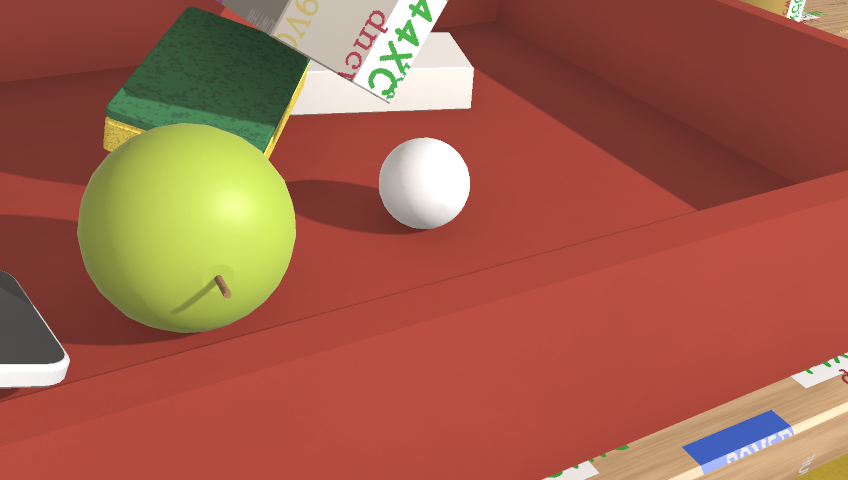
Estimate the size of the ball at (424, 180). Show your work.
Real size ≈ 3.8 cm
Edge pixels: (424, 138), (424, 228)
Size in pixels = 228 - 138 = 90 px
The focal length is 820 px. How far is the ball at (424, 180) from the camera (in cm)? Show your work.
Depth = focal length · real size / size in pixels = 820 · 3.8 / 90 = 34.6 cm
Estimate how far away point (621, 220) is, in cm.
37.9
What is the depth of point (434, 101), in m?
0.47
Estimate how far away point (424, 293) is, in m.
0.20
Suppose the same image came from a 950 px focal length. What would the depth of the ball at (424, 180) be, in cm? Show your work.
Depth = focal length · real size / size in pixels = 950 · 3.8 / 90 = 40.1 cm
